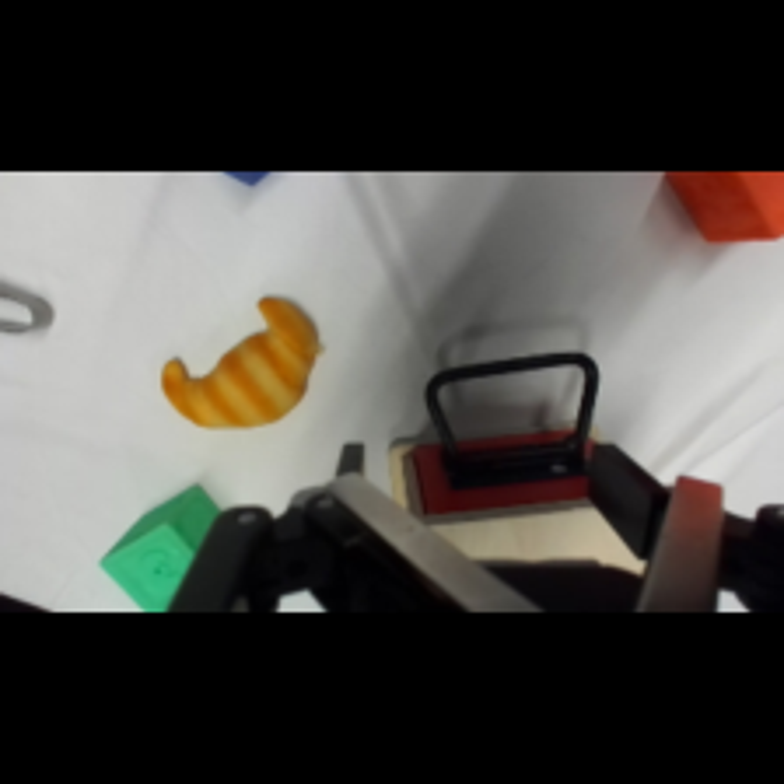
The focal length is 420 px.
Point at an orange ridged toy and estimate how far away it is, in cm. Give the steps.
Pixel: (267, 372)
Endpoints: (186, 418), (313, 331)
Apparent size = sqrt((313 - 186)**2 + (418 - 331)**2) = 154 px
Physical size ~ 10.5 cm
Distance = focal length * physical size / apparent size = 420 * 10.5 / 154 = 28.6 cm
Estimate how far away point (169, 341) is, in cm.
28.8
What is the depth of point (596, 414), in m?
0.31
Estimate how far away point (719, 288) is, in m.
0.29
